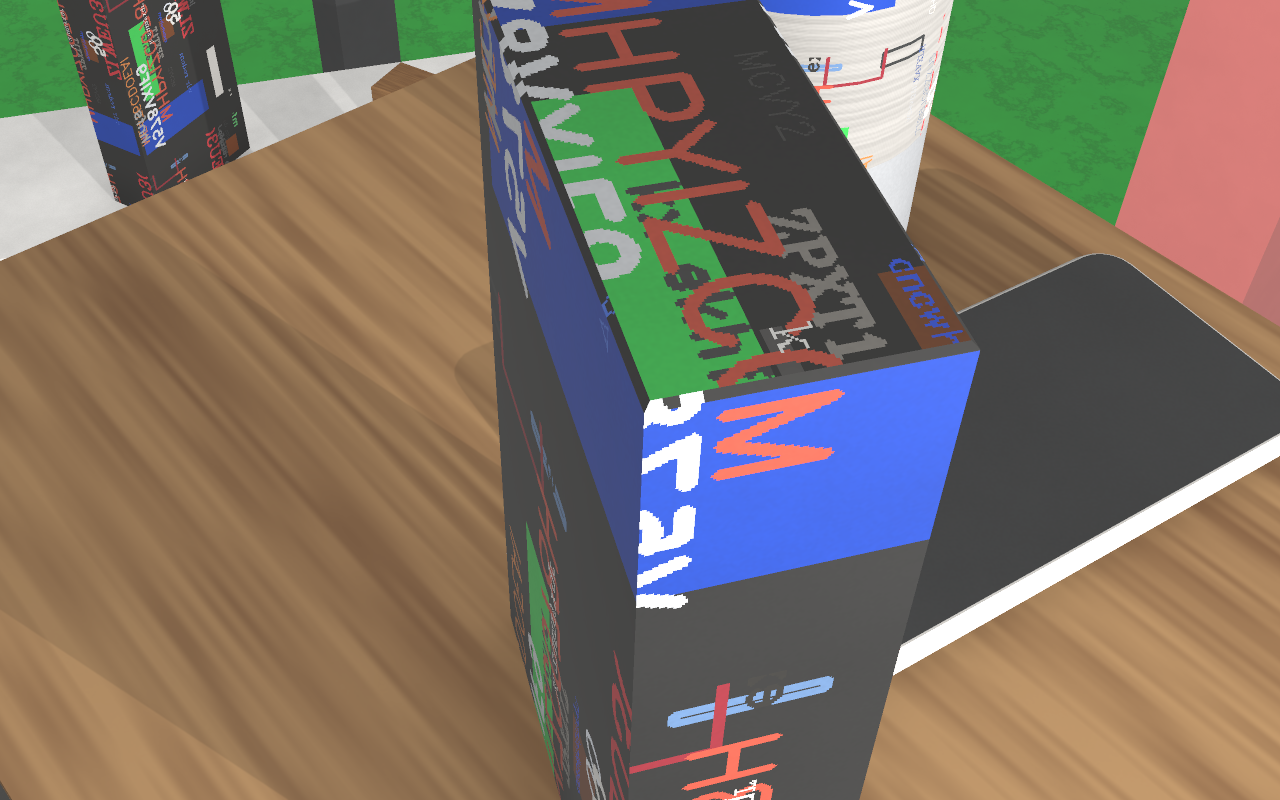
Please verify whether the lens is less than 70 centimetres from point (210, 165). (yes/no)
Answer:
no
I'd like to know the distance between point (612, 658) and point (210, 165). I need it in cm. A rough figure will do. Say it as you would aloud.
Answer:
eighty-nine centimetres
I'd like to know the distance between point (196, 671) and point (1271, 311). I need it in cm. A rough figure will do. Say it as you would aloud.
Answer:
one hundred thirty centimetres
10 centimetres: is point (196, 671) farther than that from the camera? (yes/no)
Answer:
yes
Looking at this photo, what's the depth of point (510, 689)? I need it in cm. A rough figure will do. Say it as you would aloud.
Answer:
thirty centimetres
